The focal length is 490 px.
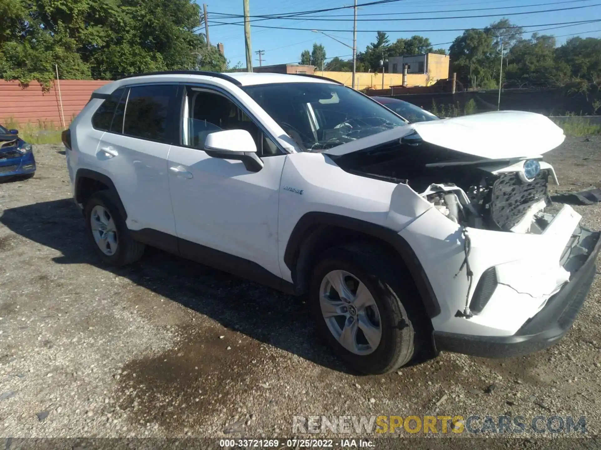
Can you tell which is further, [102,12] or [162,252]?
[102,12]

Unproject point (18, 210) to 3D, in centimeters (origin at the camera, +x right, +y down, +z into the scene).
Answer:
(-431, -23, 743)

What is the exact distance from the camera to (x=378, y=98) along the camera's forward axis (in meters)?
12.6

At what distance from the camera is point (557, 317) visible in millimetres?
2701

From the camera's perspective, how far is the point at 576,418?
2660mm

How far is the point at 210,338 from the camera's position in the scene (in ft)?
11.8

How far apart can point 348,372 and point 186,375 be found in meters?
1.05

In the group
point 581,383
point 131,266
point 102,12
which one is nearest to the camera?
point 581,383

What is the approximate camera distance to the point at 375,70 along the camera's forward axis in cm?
7706

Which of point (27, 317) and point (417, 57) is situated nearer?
point (27, 317)

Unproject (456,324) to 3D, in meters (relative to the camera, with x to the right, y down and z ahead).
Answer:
(0.82, 0.52, 2.56)

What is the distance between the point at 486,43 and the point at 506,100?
1843 inches

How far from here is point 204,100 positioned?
396 centimetres

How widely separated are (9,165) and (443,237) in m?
9.45

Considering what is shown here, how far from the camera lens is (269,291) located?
14.2 ft

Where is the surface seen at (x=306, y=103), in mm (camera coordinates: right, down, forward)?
(51, -964, 3859)

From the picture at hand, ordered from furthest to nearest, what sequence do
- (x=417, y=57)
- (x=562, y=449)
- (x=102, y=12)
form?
(x=417, y=57) → (x=102, y=12) → (x=562, y=449)

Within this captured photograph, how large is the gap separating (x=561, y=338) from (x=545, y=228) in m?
0.67

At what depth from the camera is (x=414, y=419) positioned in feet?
8.87

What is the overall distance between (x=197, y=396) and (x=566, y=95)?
101 ft

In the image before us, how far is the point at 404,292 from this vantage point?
274 centimetres

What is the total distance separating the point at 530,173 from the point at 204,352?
2.43 meters

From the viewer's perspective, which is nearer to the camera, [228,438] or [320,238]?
[228,438]
